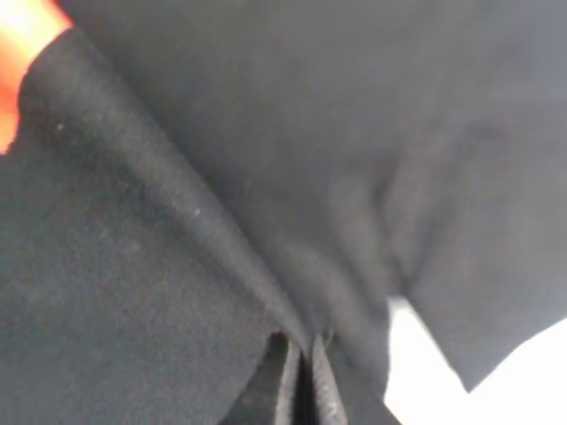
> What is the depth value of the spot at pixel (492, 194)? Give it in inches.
7.8 in.
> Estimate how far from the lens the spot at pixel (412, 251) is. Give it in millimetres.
198 mm.
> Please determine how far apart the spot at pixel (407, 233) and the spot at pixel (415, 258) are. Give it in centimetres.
1.0 cm.
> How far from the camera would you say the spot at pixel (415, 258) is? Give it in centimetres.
19.9 cm.
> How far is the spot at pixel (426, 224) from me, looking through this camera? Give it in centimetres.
19.7 cm.
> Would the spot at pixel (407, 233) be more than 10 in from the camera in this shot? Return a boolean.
False
